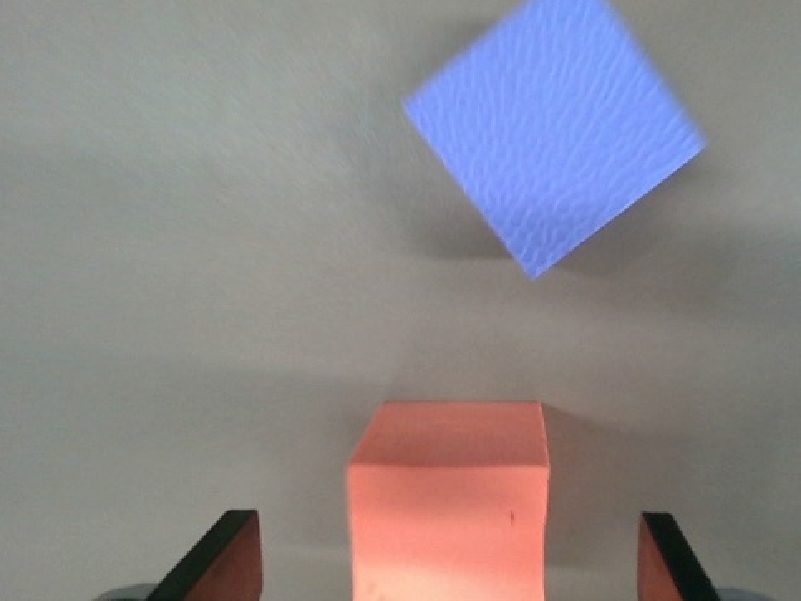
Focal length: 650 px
Query: Which is further off, the purple cube at pixel (553, 118) or the orange block at pixel (450, 523)?
Result: Farther: the orange block
Query: need width of the purple cube at pixel (553, 118)
Result: It measures about 6.0 cm.
